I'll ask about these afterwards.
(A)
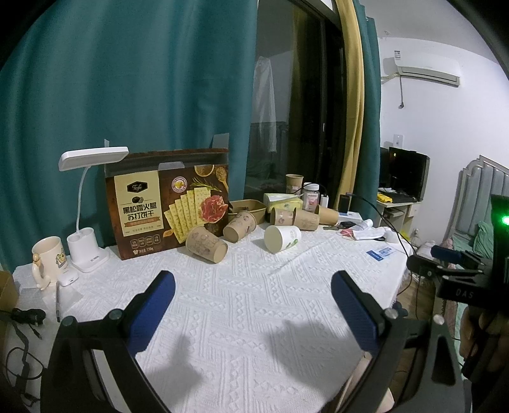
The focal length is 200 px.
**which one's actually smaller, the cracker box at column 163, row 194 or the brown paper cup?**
the brown paper cup

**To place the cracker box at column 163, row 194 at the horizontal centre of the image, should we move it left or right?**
right

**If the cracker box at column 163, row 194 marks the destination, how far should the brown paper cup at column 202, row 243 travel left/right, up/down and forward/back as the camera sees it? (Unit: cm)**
10.0 cm left, 11.6 cm up and 0.3 cm back

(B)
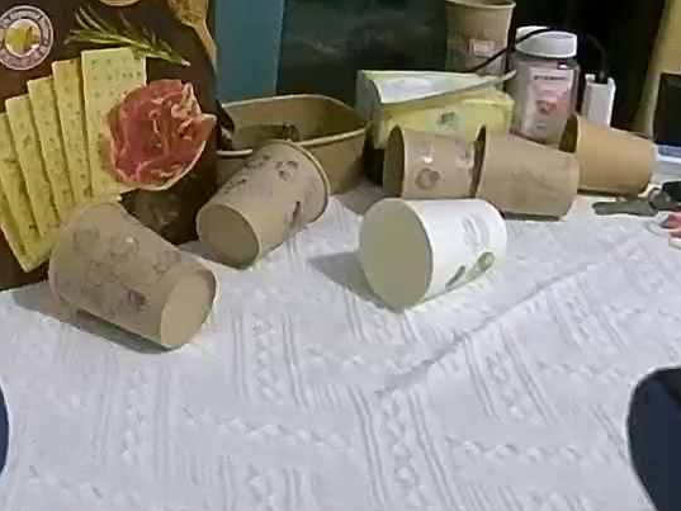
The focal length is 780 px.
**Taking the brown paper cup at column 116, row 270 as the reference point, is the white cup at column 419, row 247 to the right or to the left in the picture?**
right

